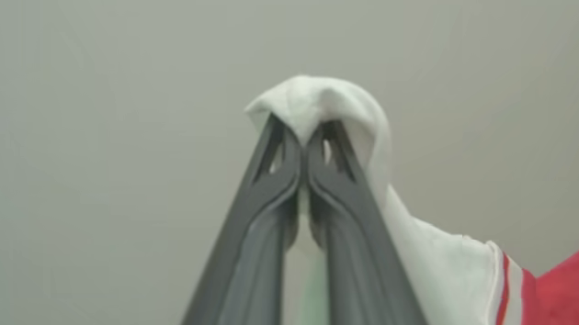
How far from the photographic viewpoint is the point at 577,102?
54.6cm

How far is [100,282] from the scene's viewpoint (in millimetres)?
535

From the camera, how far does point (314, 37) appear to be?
49.8 cm

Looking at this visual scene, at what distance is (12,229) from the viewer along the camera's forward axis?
514mm

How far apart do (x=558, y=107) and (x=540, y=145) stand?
0.051 metres

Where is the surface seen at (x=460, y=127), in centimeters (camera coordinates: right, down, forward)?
(20.6, -4.3, 53.9)

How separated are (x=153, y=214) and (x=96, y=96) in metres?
0.148

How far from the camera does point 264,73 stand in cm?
50.1

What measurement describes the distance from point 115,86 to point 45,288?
0.245 metres

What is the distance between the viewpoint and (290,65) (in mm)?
500

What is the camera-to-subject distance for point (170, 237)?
1.746ft

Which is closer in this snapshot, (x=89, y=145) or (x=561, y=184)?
(x=89, y=145)

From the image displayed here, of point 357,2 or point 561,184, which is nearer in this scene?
point 357,2

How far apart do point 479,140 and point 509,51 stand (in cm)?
11.3

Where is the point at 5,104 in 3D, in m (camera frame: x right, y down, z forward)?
(-0.314, -0.063, 0.483)

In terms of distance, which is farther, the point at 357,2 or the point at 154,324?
the point at 154,324

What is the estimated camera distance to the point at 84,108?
19.39 inches

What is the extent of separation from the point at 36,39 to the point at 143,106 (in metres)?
0.138

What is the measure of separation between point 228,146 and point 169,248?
0.443 ft

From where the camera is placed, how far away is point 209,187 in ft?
1.719

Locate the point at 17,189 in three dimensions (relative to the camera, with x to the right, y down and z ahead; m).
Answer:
(-0.304, 0.030, 0.505)
